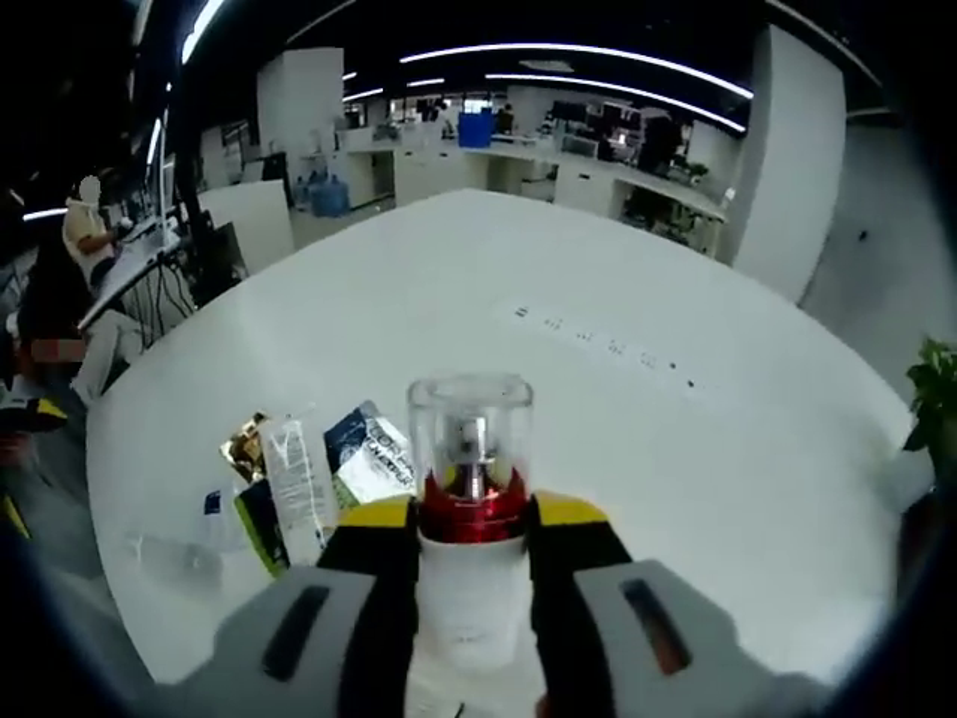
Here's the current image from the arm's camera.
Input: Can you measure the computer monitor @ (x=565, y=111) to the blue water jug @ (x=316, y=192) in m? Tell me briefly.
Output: Just about 4.128 m.
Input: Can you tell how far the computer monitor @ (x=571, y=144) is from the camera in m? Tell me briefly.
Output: Its depth is about 2.648 m.
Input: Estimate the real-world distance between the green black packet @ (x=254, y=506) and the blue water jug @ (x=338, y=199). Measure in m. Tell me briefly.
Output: approx 3.542 m
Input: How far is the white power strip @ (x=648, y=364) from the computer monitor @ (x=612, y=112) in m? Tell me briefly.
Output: Around 4.902 m.
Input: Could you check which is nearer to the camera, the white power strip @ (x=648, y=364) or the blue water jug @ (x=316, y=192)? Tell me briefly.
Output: The white power strip is closer to the camera.
